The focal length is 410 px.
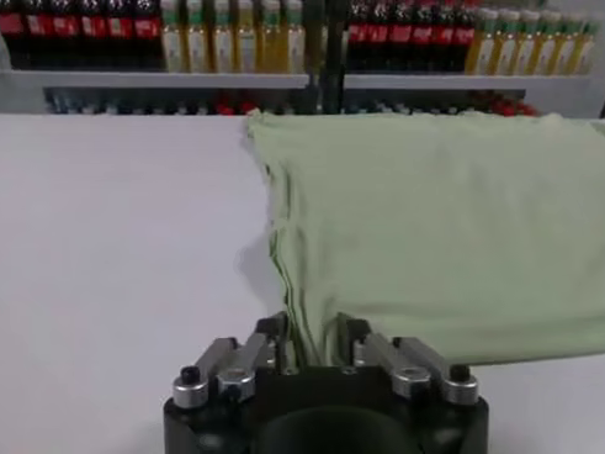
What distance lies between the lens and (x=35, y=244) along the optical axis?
0.300m

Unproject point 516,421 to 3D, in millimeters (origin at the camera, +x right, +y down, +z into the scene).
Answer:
(115, 104, 218)

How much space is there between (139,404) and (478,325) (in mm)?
210

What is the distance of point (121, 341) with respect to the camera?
0.240 meters

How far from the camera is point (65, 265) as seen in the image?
28.6 centimetres

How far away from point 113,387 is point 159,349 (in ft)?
0.105

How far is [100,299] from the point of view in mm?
264

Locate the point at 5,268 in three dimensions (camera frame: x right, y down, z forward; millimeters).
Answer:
(-211, 29, 278)

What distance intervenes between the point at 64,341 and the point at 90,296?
1.44 inches

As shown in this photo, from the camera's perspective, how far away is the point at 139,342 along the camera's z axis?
9.46 inches

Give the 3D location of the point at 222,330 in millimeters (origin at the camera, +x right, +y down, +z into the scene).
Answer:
(-51, 65, 253)

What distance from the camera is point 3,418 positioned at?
196mm

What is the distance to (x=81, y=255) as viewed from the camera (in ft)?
0.968

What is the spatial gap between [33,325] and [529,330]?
12.37 inches

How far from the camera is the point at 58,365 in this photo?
0.223 m

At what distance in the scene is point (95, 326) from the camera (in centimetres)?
24.6
